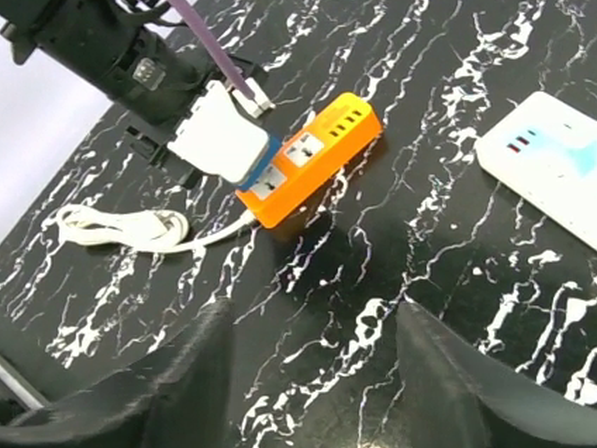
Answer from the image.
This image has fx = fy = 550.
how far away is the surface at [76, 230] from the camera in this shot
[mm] Roughly 653 millimeters from the viewpoint.
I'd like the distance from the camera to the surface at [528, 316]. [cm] That's 40.7 centimeters.
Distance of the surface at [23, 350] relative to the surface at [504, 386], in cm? roughly 64.8 centimeters
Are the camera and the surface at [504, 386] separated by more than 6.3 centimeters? Yes
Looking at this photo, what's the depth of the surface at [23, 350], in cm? That's 62.4 centimeters.
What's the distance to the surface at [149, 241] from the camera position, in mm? 595 millimeters.
